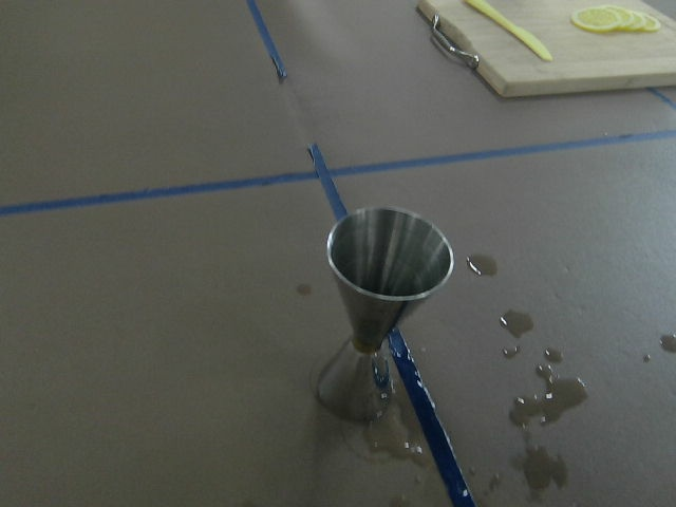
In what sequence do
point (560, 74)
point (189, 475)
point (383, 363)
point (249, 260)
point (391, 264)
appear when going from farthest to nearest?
1. point (560, 74)
2. point (249, 260)
3. point (383, 363)
4. point (189, 475)
5. point (391, 264)

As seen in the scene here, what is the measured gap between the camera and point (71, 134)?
0.40 metres

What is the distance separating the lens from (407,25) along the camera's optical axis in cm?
59.8

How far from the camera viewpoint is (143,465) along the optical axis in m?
0.24

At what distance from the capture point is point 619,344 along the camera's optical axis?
0.30 m

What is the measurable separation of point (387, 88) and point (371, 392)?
0.33 metres

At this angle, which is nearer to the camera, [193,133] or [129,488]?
[129,488]

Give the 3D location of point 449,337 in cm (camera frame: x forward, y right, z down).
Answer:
(29.9, 6.7, 4.9)

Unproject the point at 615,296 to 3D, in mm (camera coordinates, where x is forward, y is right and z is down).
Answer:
(332, 187, 27)

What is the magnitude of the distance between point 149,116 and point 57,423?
27.5cm

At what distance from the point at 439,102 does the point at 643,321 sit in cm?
27.1

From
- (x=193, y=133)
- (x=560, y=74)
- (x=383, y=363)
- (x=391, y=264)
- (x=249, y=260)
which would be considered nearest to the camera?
(x=391, y=264)

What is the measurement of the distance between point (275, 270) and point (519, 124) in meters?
0.29

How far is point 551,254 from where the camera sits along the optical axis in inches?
13.93

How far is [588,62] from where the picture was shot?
535 millimetres

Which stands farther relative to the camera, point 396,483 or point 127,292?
point 127,292

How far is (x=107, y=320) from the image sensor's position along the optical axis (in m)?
0.29

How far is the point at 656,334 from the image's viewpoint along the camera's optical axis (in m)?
0.31

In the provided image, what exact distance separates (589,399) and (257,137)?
0.31m

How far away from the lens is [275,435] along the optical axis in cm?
25.0

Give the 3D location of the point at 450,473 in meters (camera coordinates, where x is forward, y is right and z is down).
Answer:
(0.245, 0.056, 0.108)

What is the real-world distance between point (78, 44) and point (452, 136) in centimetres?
39.0

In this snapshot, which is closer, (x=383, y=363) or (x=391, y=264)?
(x=391, y=264)
